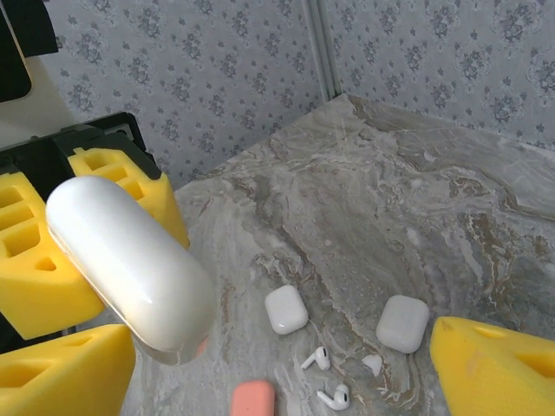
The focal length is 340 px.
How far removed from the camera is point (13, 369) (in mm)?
71

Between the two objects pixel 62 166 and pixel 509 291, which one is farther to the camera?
pixel 509 291

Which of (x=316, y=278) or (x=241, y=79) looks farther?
(x=241, y=79)

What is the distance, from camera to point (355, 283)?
1.376 feet

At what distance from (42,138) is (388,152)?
55.0cm

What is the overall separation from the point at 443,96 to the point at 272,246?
42.7cm

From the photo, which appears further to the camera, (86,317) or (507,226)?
(507,226)

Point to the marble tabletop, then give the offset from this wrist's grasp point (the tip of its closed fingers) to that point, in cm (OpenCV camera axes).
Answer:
(416, 217), offset (19.2, -2.3, 37.8)

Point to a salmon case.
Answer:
(253, 399)

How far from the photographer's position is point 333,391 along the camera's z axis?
334mm

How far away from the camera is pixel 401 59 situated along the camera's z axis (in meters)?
0.66

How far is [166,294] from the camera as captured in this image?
0.265 ft

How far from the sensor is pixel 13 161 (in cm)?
14.1

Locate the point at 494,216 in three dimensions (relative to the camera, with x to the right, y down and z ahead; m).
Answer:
(0.280, 0.010, 0.435)

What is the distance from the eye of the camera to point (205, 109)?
0.75 m

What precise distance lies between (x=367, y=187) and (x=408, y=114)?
23.2 cm

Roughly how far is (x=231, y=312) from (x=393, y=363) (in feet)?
0.67

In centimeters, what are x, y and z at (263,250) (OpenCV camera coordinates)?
(-2.3, 6.4, 50.9)

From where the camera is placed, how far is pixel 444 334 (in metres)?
0.09
